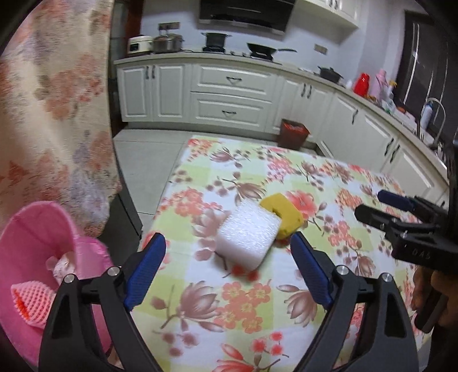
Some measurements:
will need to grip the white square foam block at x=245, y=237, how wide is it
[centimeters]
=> roughly 6.1 centimeters
